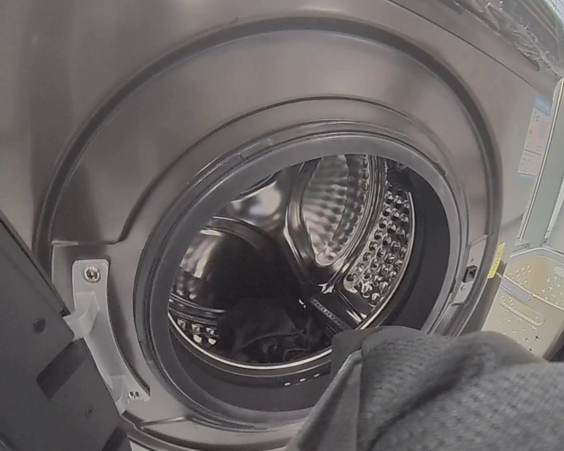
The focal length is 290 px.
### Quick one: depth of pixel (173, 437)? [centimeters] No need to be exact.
26 centimetres

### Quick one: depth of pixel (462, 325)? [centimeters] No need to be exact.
34 centimetres

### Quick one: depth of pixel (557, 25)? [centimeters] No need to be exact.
20 centimetres

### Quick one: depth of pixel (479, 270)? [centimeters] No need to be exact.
32 centimetres

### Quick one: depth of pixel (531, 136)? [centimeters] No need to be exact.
25 centimetres

